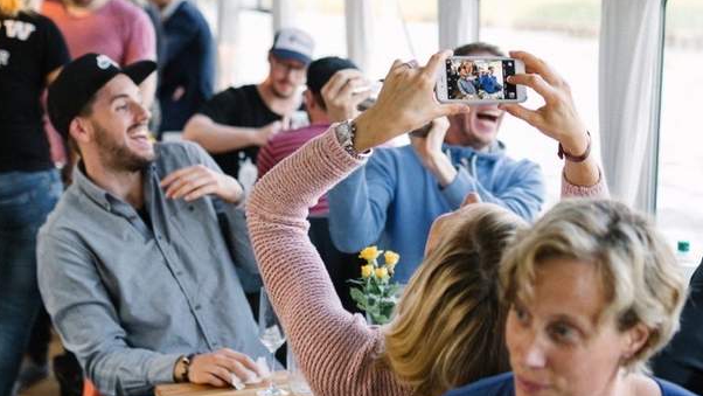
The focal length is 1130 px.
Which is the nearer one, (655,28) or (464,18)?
(655,28)

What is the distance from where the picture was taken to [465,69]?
215 centimetres

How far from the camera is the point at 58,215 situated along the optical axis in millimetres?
2947

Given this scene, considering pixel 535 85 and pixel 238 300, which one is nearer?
pixel 535 85

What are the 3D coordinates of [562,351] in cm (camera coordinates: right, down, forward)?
(26, 19, 143)

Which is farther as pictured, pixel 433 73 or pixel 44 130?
pixel 44 130

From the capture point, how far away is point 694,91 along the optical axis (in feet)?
13.1

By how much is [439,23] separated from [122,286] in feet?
8.46

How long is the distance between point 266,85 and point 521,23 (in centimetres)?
113

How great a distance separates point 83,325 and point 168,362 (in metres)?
0.28

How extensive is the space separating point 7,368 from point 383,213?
1.50m

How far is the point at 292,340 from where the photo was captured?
1.85 meters

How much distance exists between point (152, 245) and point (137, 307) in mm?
181

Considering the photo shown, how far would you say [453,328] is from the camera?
5.33ft

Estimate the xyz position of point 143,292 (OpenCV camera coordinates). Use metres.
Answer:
(-0.54, 0.25, 2.94)

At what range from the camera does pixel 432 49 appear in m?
5.62

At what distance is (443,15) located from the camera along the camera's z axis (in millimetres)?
5036

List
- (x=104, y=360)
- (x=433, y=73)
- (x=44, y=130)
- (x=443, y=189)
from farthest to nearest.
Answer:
(x=44, y=130), (x=443, y=189), (x=104, y=360), (x=433, y=73)

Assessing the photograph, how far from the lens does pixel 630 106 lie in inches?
154

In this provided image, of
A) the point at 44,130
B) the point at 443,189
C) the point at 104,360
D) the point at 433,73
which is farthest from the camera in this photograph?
the point at 44,130

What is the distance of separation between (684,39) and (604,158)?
49 centimetres

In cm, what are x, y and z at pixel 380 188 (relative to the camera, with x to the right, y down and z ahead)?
(9, -3, 356)

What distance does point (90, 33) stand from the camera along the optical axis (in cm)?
513
